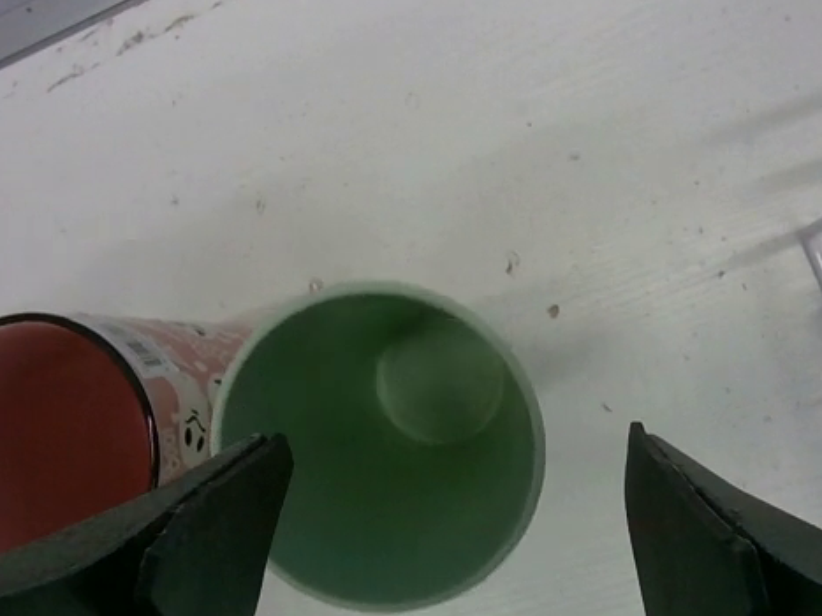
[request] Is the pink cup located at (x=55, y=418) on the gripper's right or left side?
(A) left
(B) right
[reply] (A)
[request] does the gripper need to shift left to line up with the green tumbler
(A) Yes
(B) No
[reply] (A)
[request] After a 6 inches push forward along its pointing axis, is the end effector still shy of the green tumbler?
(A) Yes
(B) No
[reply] (B)
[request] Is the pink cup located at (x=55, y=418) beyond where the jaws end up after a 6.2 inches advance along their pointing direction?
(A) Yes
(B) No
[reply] (B)
